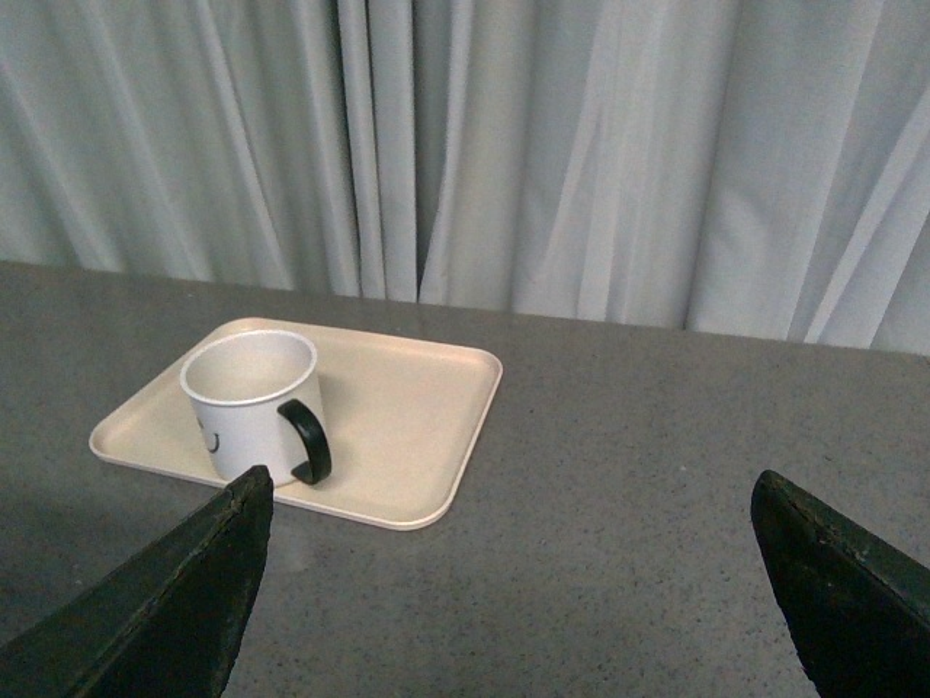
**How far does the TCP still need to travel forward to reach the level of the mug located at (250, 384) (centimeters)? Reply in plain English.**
The approach depth from the fingertips to the mug located at (250, 384) is about 30.9 centimeters.

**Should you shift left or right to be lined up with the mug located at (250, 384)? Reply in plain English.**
To reach the mug located at (250, 384), the hand has to go left.

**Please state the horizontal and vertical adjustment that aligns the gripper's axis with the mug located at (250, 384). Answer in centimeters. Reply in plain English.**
To line the gripper up with the mug located at (250, 384) in its own frame, it should move 17.9 centimeters left and 17.9 centimeters down.

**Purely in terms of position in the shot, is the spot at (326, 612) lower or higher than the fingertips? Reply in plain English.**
The spot at (326, 612) is lower in the shot.

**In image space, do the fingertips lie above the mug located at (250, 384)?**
No.

